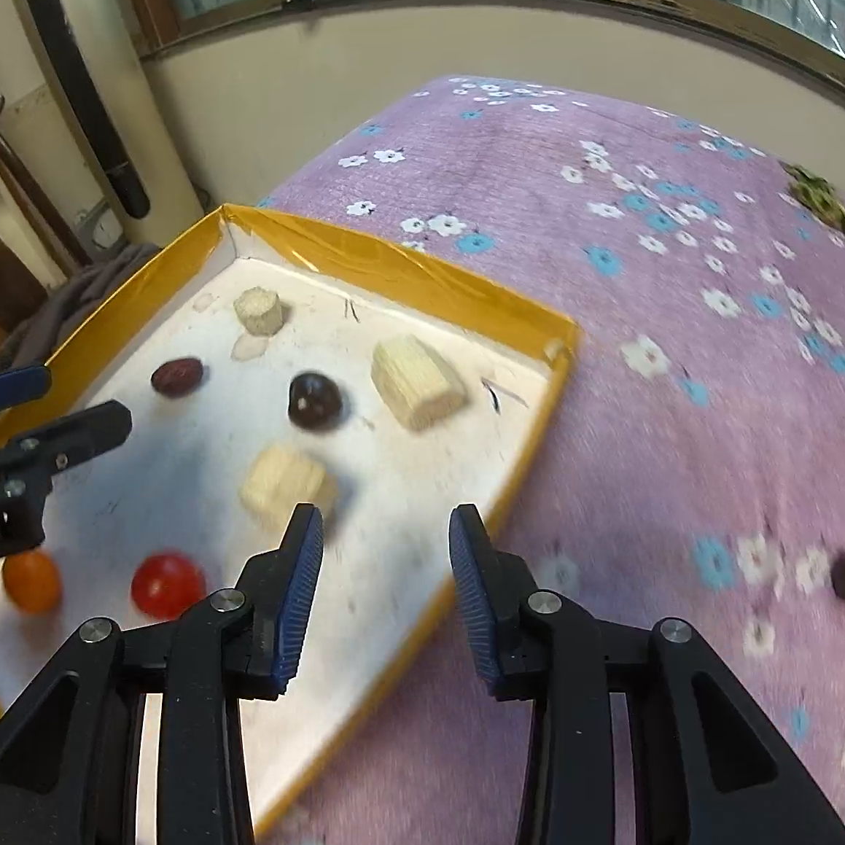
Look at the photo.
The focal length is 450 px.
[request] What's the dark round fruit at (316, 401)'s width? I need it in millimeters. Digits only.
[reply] 24
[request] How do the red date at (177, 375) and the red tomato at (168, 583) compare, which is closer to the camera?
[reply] red tomato
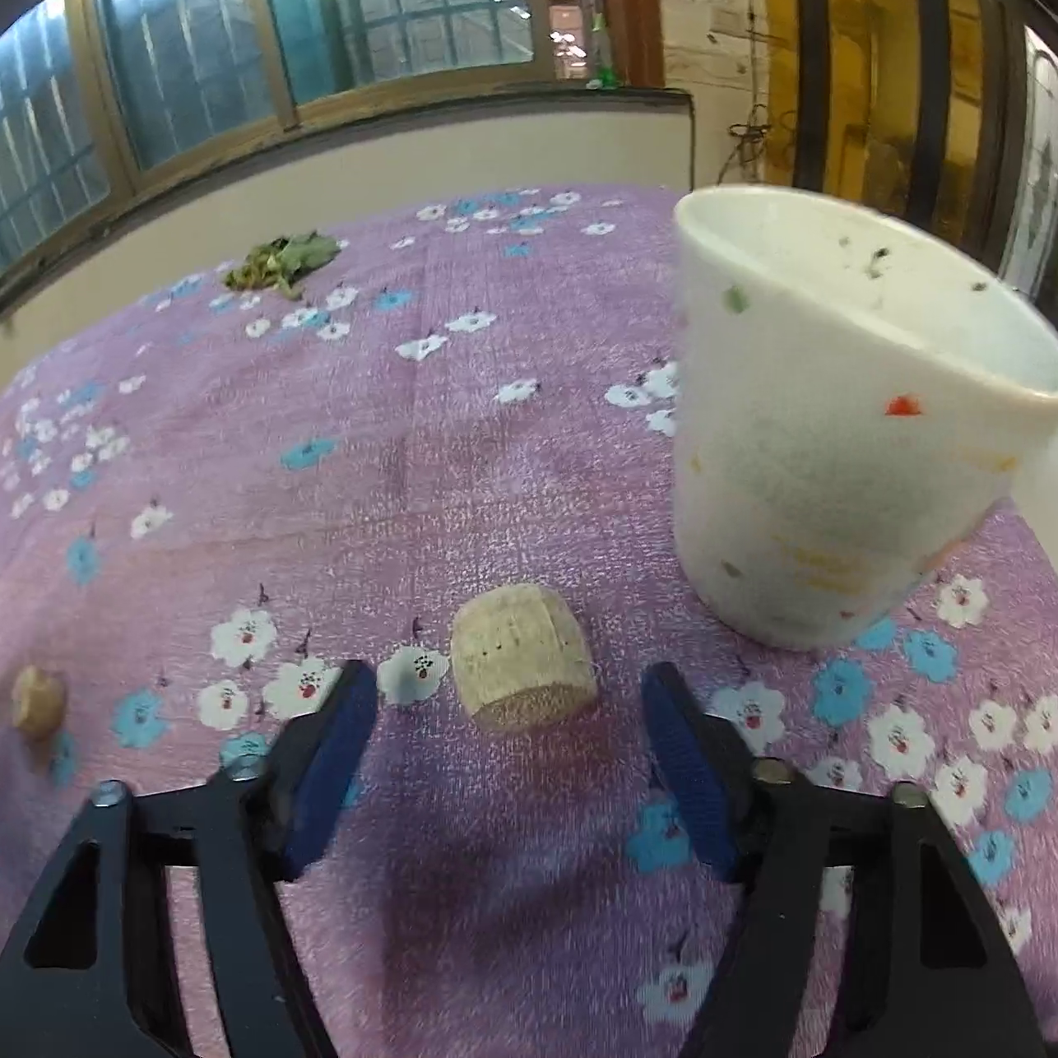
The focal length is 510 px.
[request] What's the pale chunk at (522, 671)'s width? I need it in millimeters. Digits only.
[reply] 32
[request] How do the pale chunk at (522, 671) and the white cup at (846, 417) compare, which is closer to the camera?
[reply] white cup
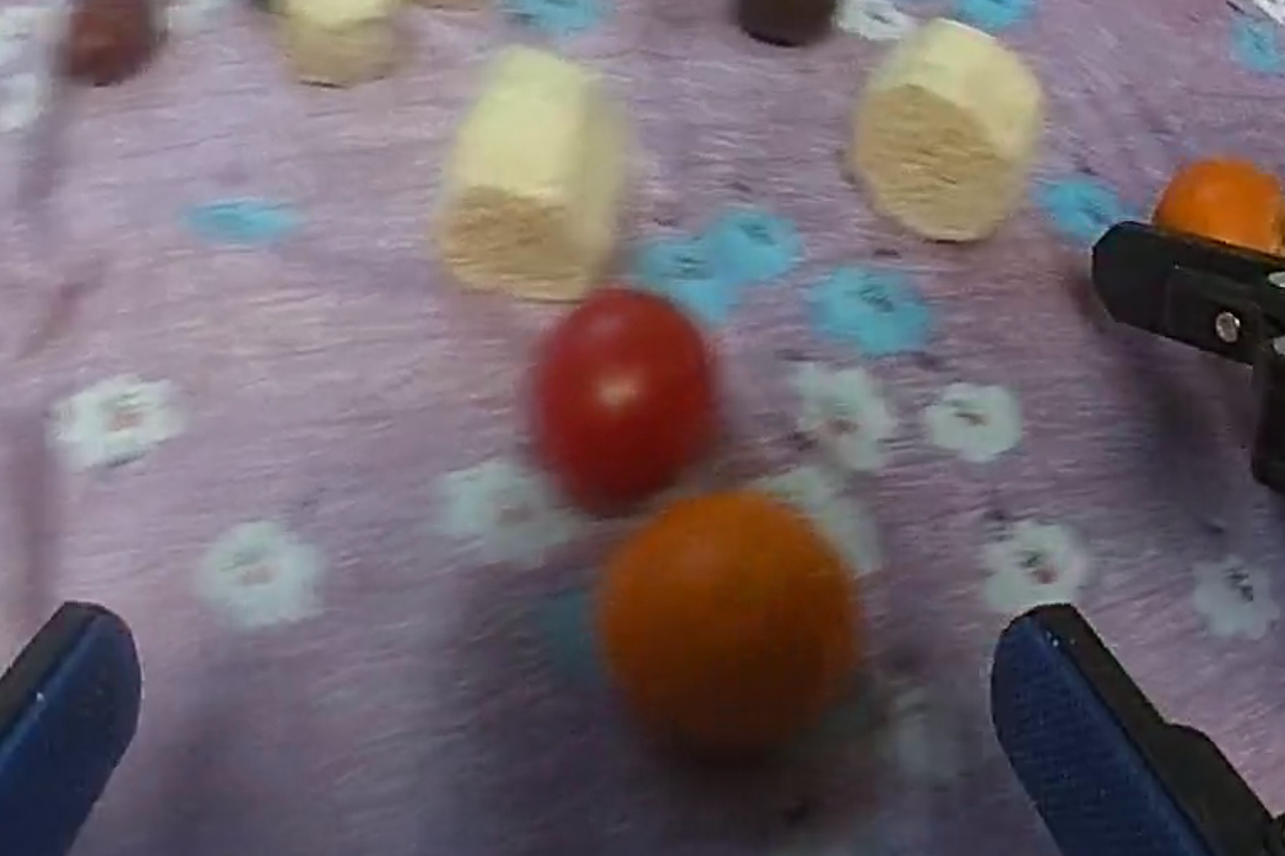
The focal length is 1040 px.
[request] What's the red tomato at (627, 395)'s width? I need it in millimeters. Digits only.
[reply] 30
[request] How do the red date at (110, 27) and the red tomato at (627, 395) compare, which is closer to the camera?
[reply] red tomato
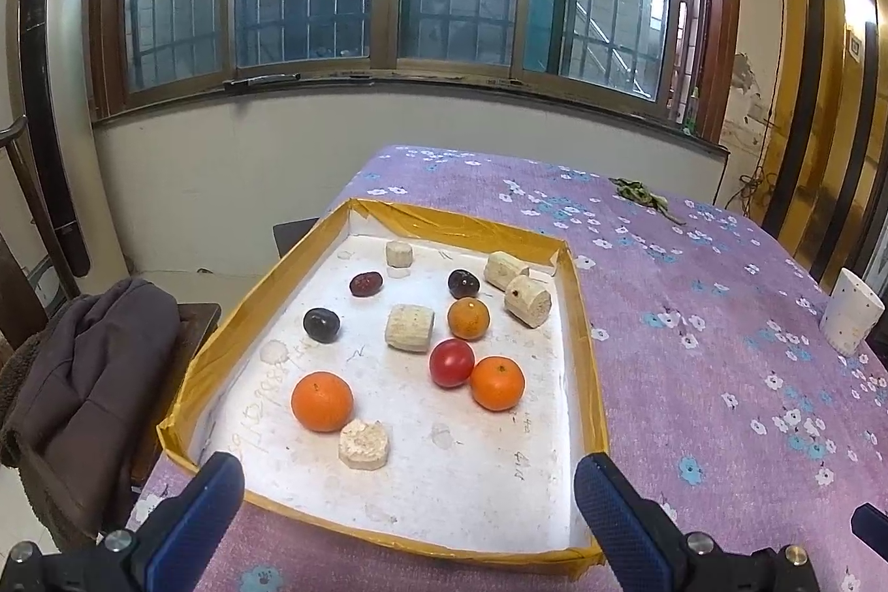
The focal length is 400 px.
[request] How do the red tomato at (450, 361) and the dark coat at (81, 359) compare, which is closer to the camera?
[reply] red tomato
